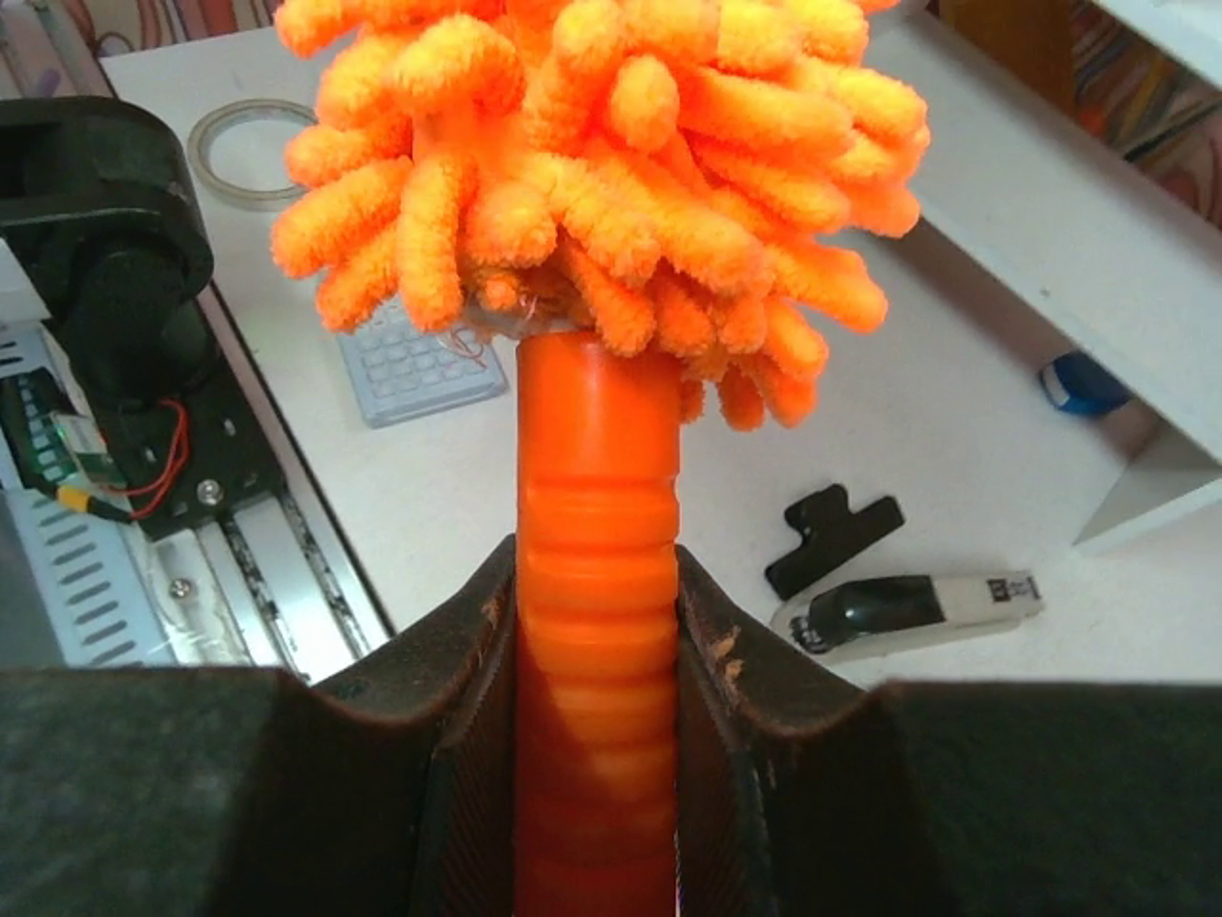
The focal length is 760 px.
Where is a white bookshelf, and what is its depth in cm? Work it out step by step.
Pixel: (1041, 205)
Endpoints: (998, 67), (1205, 505)
Apparent size = sqrt((1205 - 998)**2 + (505 - 67)**2) = 484 px
Physical size ~ 29.6 cm
Depth = focal length * physical size / apparent size = 760 * 29.6 / 484 = 46.5 cm
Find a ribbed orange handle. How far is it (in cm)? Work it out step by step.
Pixel: (596, 411)
Endpoints: (520, 624), (675, 625)
Apparent size = sqrt((675 - 520)**2 + (625 - 624)**2) = 155 px
Physical size ~ 2.2 cm
Depth = focal length * physical size / apparent size = 760 * 2.2 / 155 = 10.8 cm
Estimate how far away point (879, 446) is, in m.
0.483
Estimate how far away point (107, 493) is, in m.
0.368
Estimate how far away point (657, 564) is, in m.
0.106
